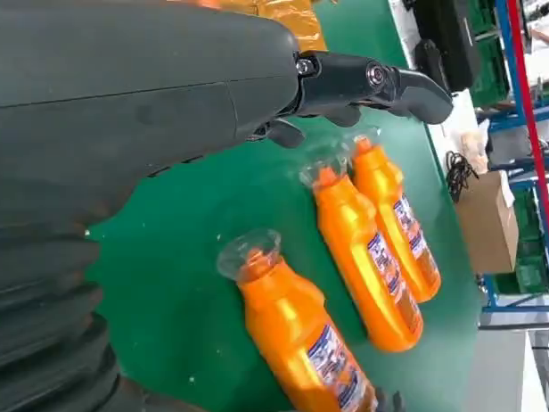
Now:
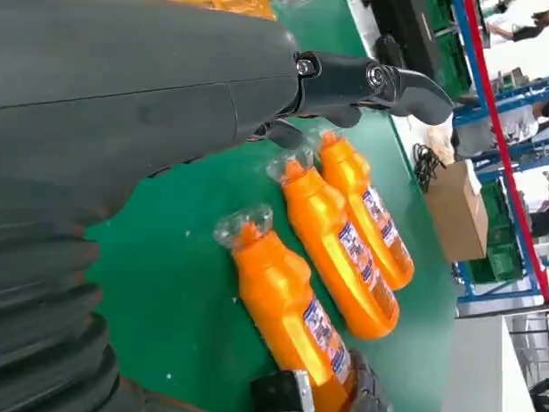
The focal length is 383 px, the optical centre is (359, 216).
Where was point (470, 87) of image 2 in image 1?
[507, 94]
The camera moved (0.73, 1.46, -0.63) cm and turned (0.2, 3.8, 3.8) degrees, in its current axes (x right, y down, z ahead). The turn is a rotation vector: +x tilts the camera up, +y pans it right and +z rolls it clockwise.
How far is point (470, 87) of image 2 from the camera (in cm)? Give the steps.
In image 1: (507, 94)
Lens distortion: small
With the camera's turn undone = (507, 94) rotated by (-0.2, -3.8, -3.8) degrees = (470, 90)
Shift in y = 90 - 87 = 3 px, too small to triangulate
Estimated depth ≈ 232.5 cm
